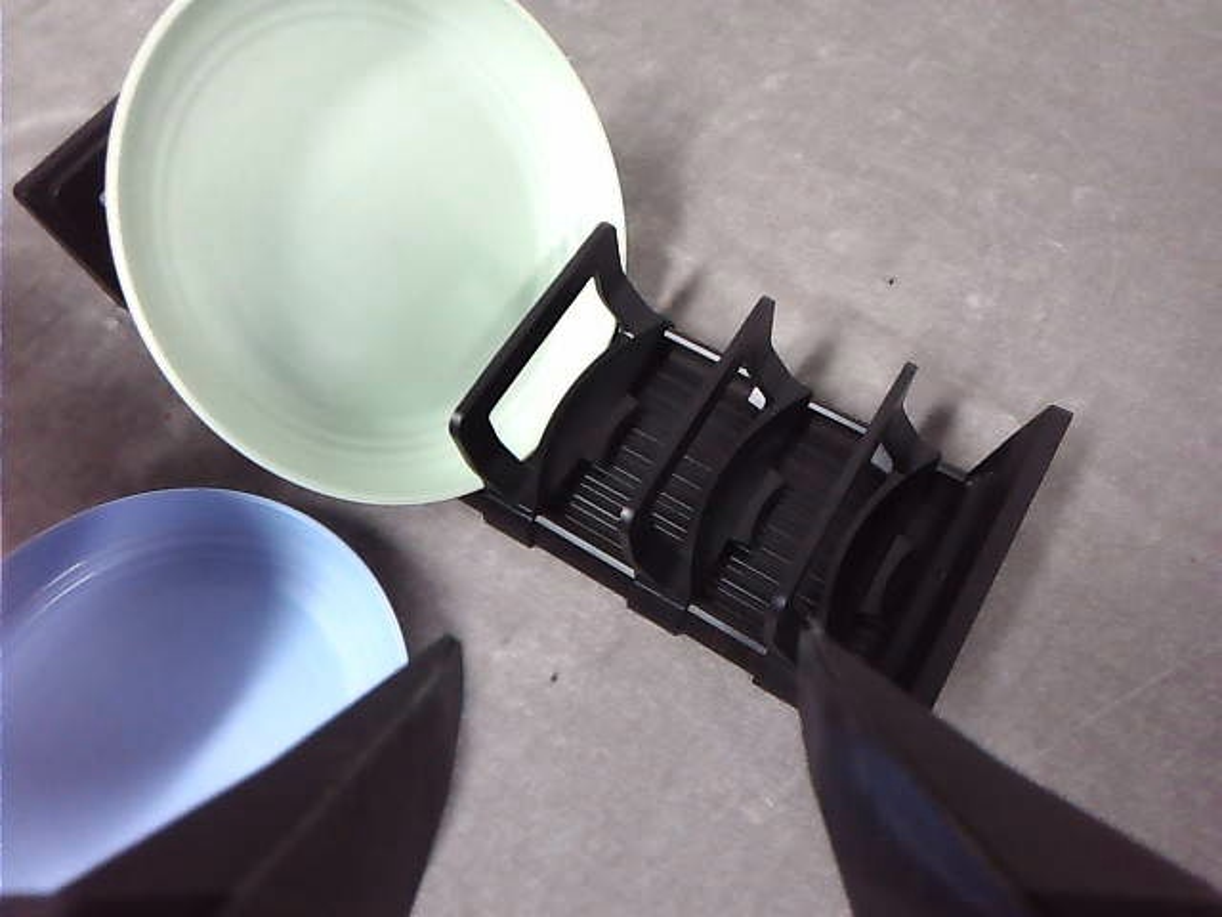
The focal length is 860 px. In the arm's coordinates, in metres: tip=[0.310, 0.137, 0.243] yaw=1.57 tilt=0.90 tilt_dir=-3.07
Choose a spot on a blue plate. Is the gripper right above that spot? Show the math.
Blue plate: at (170, 650)
Spot straight below the gripper: (677, 840)
Error right in the picture: about -0.196 m
Error up in the picture: about 0.067 m
Picture right, in the arm's axes = (cos(yaw), sin(yaw)) = (cos(1.57), sin(1.57)) = (0.001, 1.000)
Picture up, in the arm's axes = (-sin(yaw), cos(yaw)) = (-1.000, 0.001)
Move = error right * picture right + error up * picture up = -0.196 * (0.001, 1.000) + 0.067 * (-1.000, 0.001) = (-0.067, -0.196) m
Goal = tip + move = (0.310, 0.137) + (-0.067, -0.196) = (0.243, -0.059) m
Distance to move = sqrt((-0.067)^2 + (-0.196)^2) = 0.207 m
Lined up (within 0.02 m)? 0.207 >= 0.02, so no
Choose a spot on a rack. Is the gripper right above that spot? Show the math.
Rack: at (802, 497)
Spot straight below the gripper: (677, 840)
Error right in the picture: about 0.055 m
Error up in the picture: about 0.129 m
Picture right, in the arm's axes = (cos(yaw), sin(yaw)) = (cos(1.57), sin(1.57)) = (0.001, 1.000)
Picture up, in the arm's axes = (-sin(yaw), cos(yaw)) = (-1.000, 0.001)
Move = error right * picture right + error up * picture up = 0.055 * (0.001, 1.000) + 0.129 * (-1.000, 0.001) = (-0.129, 0.055) m
Goal = tip + move = (0.310, 0.137) + (-0.129, 0.055) = (0.181, 0.192) m
Distance to move = sqrt((-0.129)^2 + 0.055^2) = 0.140 m
Lined up (within 0.02 m)? 0.140 >= 0.02, so no
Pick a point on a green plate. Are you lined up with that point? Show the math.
Green plate: at (356, 230)
Spot straight below the gripper: (677, 840)
Error right in the picture: about -0.113 m
Error up in the picture: about 0.200 m
Picture right, in the arm's axes = (cos(yaw), sin(yaw)) = (cos(1.57), sin(1.57)) = (0.001, 1.000)
Picture up, in the arm's axes = (-sin(yaw), cos(yaw)) = (-1.000, 0.001)
Move = error right * picture right + error up * picture up = -0.113 * (0.001, 1.000) + 0.200 * (-1.000, 0.001) = (-0.200, -0.113) m
Goal = tip + move = (0.310, 0.137) + (-0.200, -0.113) = (0.110, 0.024) m
Distance to move = sqrt((-0.200)^2 + (-0.113)^2) = 0.230 m
Lined up (within 0.02 m)? 0.230 >= 0.02, so no
